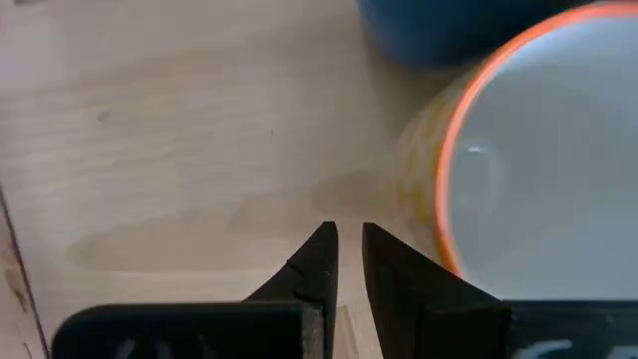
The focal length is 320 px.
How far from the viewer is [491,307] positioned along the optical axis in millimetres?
42

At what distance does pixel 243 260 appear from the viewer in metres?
0.18

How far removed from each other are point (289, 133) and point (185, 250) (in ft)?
0.28

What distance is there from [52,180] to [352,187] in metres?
0.16

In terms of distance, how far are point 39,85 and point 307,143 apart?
146 mm

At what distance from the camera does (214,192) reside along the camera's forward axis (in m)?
0.18

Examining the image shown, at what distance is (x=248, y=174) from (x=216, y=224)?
0.03 m

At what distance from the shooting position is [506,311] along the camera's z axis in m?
0.04

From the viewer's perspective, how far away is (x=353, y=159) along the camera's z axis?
0.18 m

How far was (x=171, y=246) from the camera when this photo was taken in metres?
0.18

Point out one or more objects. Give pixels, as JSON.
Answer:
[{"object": "orange-rimmed mug", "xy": [538, 170]}, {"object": "dark blue mug", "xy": [449, 25]}]

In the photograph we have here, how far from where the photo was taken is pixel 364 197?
0.18 meters

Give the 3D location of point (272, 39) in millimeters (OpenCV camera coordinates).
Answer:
(-28, -77, 174)

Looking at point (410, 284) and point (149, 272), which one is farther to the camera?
point (149, 272)

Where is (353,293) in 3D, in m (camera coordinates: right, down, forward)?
(0.016, 0.063, 0.181)

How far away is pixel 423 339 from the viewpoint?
0.06 m

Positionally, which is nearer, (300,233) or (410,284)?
(410,284)
